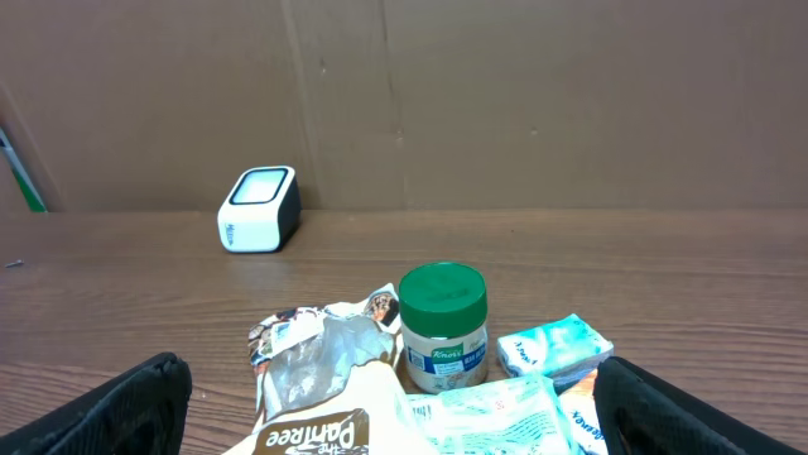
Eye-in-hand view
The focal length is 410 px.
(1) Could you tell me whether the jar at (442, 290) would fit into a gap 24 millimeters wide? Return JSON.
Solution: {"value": false}
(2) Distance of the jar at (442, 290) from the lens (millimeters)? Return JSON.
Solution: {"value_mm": 299}
